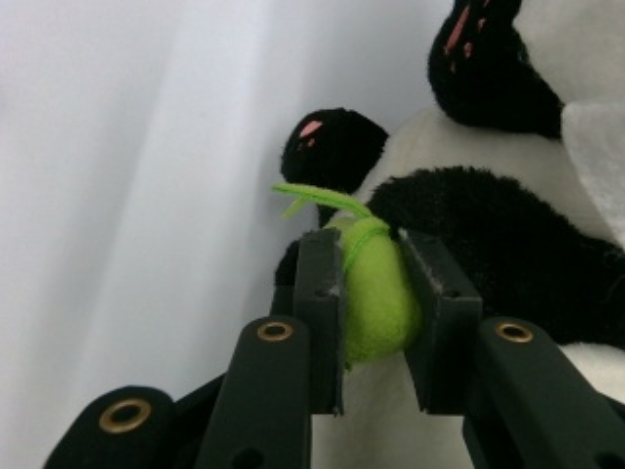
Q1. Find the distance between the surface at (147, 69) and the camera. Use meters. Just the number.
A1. 0.256

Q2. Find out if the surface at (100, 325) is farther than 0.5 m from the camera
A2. nope

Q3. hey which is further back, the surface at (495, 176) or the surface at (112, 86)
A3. surface at (112, 86)

